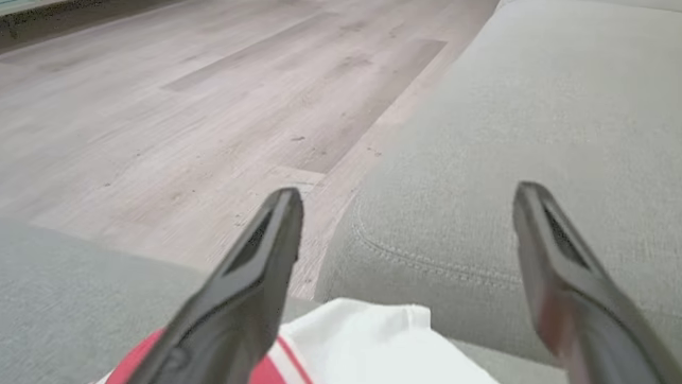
Estimate how far the spot at [241, 205] lies from the spot at [40, 243] in the physical scene. Give it in feet. -> 2.3 ft.
Estimate how far the spot at [418, 40] lies from the spot at [356, 13] in the physical scene. Give it in feet. -> 1.8 ft.
Estimate how far the spot at [427, 21] lies from the spot at [433, 7] in the physical scene. Give it in feet. -> 1.0 ft.
How much further from the camera does the spot at [427, 21] appear to be than the spot at [241, 205] (feet)? -> 4.4 ft.
